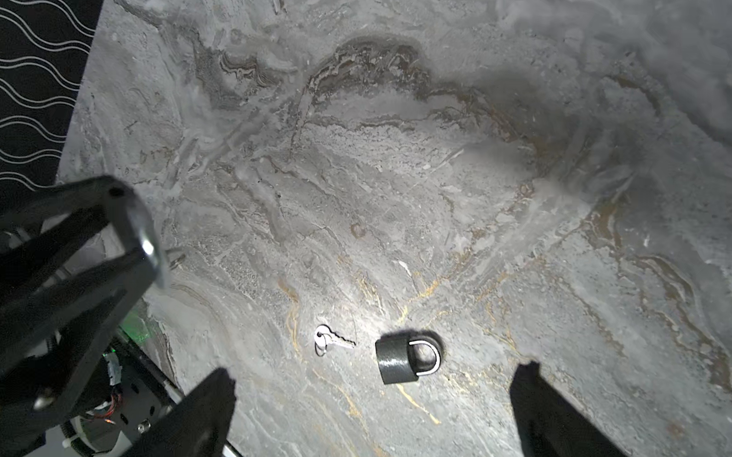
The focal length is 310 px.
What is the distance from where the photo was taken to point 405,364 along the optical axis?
244 millimetres

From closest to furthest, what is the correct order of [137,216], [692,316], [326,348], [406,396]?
[137,216] < [692,316] < [406,396] < [326,348]

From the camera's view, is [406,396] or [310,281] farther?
[310,281]

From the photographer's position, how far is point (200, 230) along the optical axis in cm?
34.4

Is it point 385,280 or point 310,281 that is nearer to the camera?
point 385,280

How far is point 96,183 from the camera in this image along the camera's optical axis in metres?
0.128

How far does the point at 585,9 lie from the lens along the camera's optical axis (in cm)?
20.0

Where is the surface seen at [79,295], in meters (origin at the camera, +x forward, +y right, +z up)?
(0.110, -0.098, -0.021)

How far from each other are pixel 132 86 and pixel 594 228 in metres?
0.513

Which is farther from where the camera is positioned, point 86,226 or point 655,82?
point 655,82

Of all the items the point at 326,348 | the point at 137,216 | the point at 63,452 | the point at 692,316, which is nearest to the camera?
the point at 137,216

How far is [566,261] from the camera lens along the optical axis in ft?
0.689

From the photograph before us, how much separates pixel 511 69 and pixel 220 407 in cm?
25.1

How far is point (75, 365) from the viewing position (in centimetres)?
13.1

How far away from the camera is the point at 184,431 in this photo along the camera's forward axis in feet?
0.245

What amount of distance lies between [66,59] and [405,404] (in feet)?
2.086

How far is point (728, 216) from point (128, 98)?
0.577 m

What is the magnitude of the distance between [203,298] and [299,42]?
0.885 ft

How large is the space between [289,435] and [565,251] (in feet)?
0.925

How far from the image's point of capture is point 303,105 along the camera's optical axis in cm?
29.0

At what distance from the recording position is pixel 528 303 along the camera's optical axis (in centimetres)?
22.0

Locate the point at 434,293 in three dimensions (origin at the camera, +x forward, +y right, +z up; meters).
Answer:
(0.246, 0.054, -0.048)

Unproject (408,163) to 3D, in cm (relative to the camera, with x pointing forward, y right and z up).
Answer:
(25.1, 3.5, 5.1)
